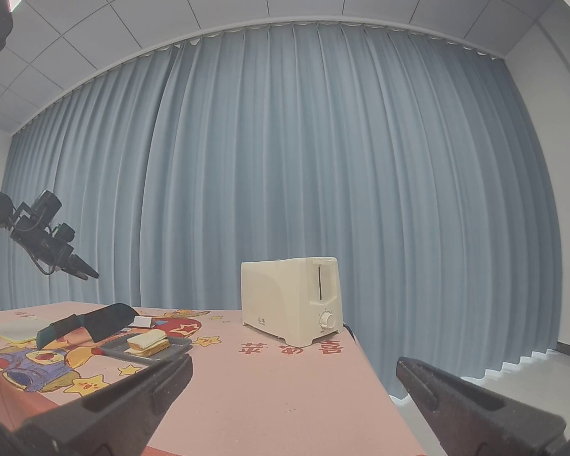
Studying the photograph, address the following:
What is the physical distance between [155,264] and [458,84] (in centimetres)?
256.0

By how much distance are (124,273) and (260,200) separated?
1.036 m

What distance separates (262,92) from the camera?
138.9 centimetres

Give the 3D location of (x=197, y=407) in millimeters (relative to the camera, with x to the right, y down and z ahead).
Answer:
(-98, 190, 181)

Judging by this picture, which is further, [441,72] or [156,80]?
[156,80]

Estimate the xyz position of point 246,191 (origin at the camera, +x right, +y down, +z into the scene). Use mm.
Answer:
(-227, -212, 1278)

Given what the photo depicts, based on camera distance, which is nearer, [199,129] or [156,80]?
[199,129]

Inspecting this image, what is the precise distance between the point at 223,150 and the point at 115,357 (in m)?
1.283

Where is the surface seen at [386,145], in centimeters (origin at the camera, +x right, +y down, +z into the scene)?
(62.2, -52.6, 125.7)

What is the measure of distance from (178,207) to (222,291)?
592mm

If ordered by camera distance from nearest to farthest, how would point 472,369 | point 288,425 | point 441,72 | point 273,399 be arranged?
point 288,425 < point 273,399 < point 472,369 < point 441,72

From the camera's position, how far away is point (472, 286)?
3.475 feet

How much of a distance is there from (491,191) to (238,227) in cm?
168.4

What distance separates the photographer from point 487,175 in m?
1.144

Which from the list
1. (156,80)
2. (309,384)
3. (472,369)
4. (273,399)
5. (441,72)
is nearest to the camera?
(273,399)

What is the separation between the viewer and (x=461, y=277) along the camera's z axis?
107.8 cm

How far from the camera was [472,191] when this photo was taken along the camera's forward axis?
1.147 m

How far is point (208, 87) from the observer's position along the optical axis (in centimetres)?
143.4

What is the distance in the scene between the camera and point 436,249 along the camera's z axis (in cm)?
112.4

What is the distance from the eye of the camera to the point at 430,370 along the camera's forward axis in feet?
0.225

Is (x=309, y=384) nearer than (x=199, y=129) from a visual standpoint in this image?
Yes

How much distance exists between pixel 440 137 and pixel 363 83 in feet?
2.103

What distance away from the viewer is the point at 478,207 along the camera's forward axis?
1125 mm
